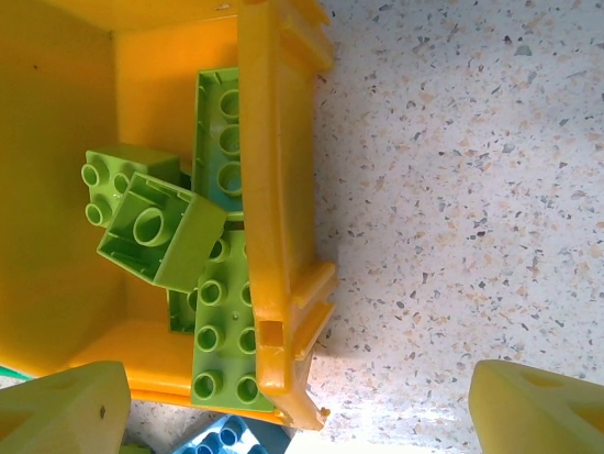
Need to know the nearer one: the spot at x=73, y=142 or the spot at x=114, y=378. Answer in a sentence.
The closer one is the spot at x=114, y=378.

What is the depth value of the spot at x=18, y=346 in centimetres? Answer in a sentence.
Its depth is about 15.7 cm.

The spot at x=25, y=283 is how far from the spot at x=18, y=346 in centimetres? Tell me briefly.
About 2.4 cm.

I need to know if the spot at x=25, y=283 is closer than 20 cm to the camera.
yes

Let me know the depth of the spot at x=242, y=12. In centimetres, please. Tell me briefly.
11.1 cm.

